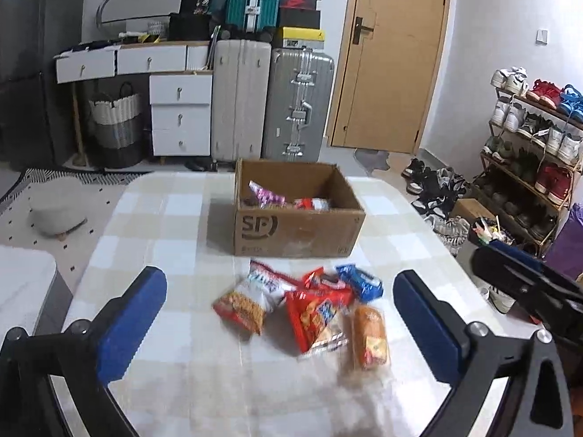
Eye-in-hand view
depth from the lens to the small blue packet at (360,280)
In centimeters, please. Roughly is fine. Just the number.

43

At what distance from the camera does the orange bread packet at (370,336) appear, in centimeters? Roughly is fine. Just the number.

33

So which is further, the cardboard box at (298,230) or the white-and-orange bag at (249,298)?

cardboard box

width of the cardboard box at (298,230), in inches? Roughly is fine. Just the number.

9

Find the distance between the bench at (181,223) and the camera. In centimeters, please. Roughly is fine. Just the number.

56

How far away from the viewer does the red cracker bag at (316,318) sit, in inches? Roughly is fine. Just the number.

13

